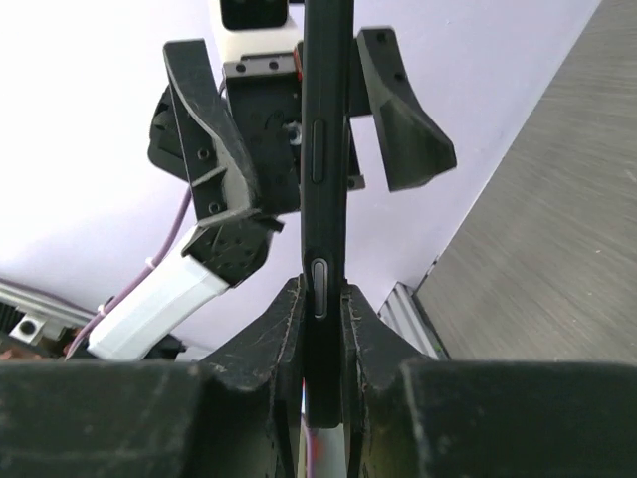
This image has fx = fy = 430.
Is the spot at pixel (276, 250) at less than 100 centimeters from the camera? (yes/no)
Yes

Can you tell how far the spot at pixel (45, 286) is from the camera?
77.6 centimeters from the camera.

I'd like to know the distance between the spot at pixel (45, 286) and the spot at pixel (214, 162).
70.0 centimeters or so.

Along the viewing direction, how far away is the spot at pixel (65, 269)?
About 76.5 centimeters from the camera.

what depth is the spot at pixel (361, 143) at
It's 71.6 centimeters away.

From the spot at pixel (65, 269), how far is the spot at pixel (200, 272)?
The distance is about 51.3 centimeters.

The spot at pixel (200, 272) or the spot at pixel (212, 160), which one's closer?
The spot at pixel (212, 160) is nearer the lens.

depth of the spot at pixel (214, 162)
I'd estimate 23.8 centimeters.

